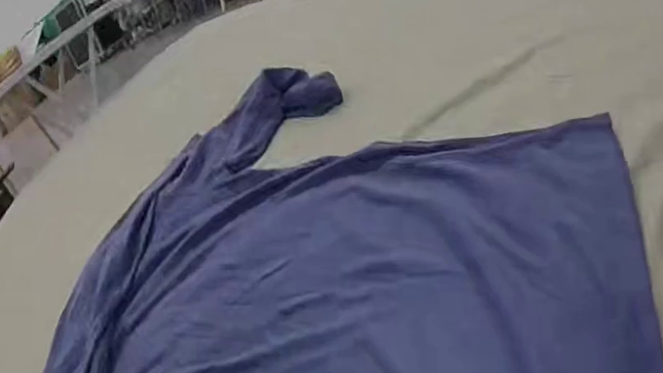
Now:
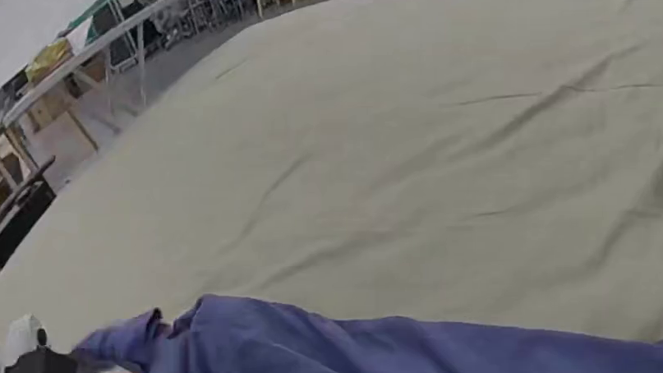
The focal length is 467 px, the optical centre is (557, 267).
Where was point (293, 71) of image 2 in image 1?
[231, 71]
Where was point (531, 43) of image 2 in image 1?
[465, 34]
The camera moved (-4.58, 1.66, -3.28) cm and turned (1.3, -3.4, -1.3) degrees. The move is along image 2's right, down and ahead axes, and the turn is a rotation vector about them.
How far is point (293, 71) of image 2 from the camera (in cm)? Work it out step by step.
In image 1: (231, 71)
Lens distortion: too large to triangulate
Estimated depth ≈ 73.7 cm
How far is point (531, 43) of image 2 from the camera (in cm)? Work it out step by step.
In image 1: (465, 34)
Lens distortion: too large to triangulate
Estimated depth ≈ 62.0 cm
